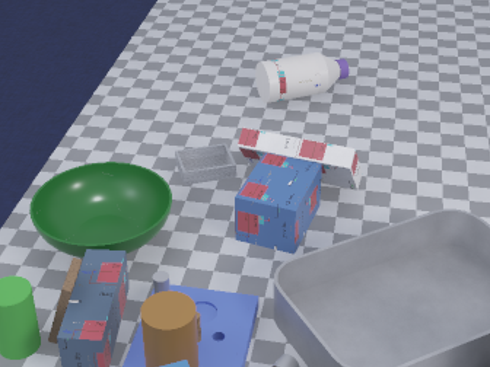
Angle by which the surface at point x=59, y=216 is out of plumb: 51°
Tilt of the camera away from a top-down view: 55°
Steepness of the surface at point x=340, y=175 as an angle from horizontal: 52°
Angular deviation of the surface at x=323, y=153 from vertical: 51°
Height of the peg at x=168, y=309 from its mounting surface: 3 in
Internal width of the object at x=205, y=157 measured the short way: 2 in
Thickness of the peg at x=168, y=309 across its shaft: 2 in
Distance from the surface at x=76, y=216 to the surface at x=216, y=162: 8 in
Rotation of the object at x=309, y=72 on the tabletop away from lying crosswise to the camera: 19°
